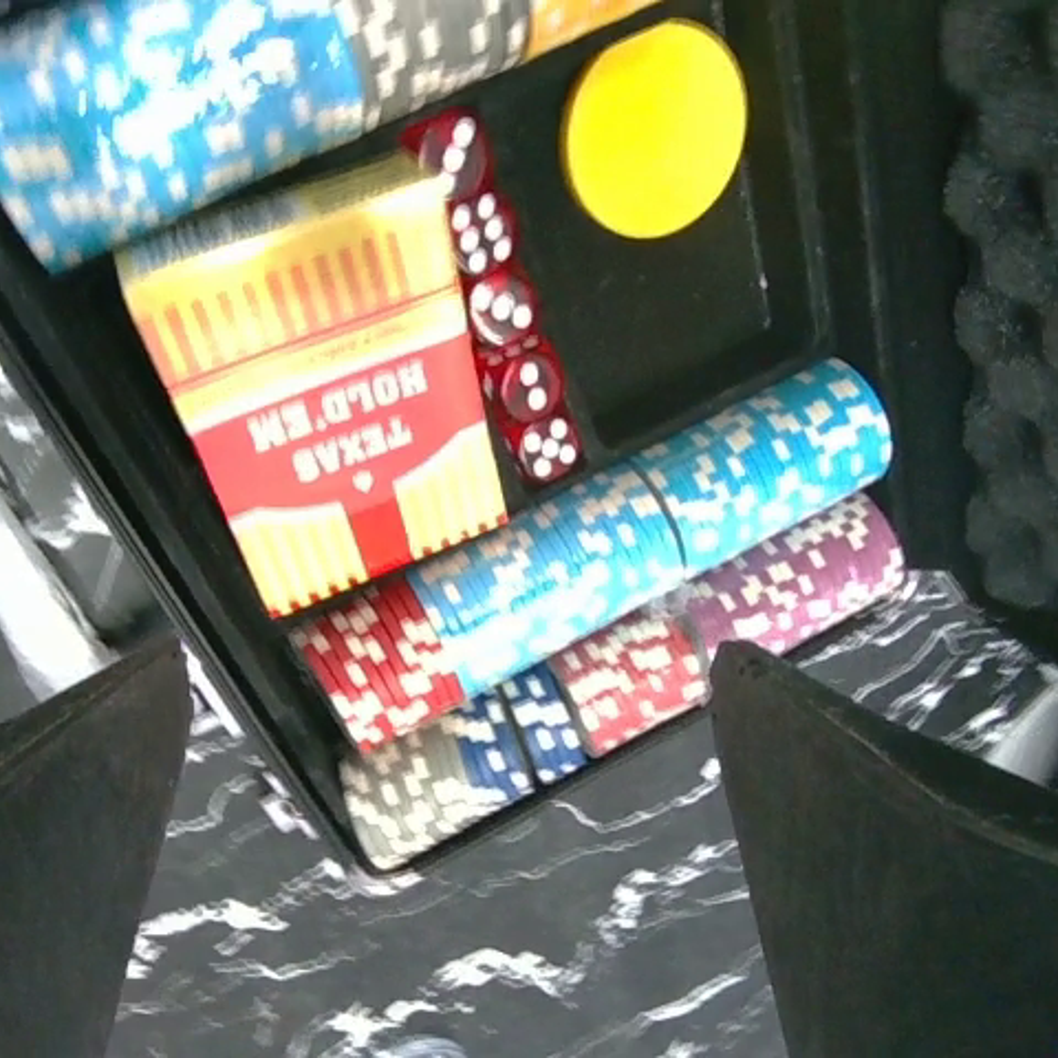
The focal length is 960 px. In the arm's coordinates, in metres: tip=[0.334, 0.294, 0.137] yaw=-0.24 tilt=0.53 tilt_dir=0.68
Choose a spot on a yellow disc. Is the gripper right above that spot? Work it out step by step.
Yellow disc: pixel (655, 104)
Going straight down, the gripper lands at: (301, 468)
Offset right in the image ~ 0.096 m
Offset up in the image ~ 0.074 m
Image right, in the arm's axes = (cos(yaw), sin(yaw)) = (cos(-0.24), sin(-0.24)) = (0.971, -0.238)
Image up, in the arm's axes = (-sin(yaw), cos(yaw)) = (0.238, 0.971)
Move = offset right * image right + offset up * image up = 0.096 * (0.971, -0.238) + 0.074 * (0.238, 0.971) = (0.111, 0.049) m
New position = tip + move = (0.334, 0.294) + (0.111, 0.049) = (0.445, 0.343) m
Length of the move = sqrt(0.111**2 + 0.049**2) = 0.121 m
Lined up (within 0.02 m)? 0.121 >= 0.02, so no
